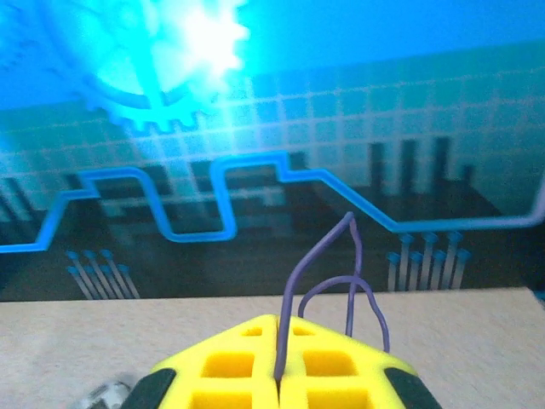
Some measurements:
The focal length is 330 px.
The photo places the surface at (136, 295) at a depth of 67.7cm.
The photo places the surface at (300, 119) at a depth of 44.4cm.
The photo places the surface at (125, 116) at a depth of 46.6cm.
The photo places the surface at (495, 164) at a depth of 45.0cm.
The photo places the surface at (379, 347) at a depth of 52.0cm.
